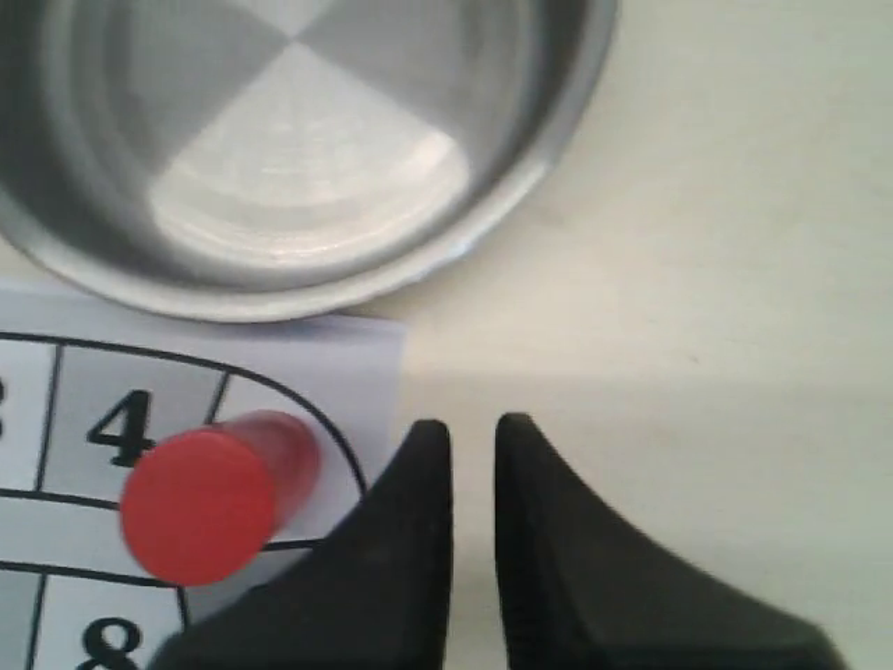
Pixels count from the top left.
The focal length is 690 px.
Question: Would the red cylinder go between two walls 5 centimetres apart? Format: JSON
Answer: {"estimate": true}

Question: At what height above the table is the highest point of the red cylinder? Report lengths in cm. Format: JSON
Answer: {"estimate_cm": 5.7}

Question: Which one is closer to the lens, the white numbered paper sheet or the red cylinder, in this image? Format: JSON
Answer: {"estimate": "red cylinder"}

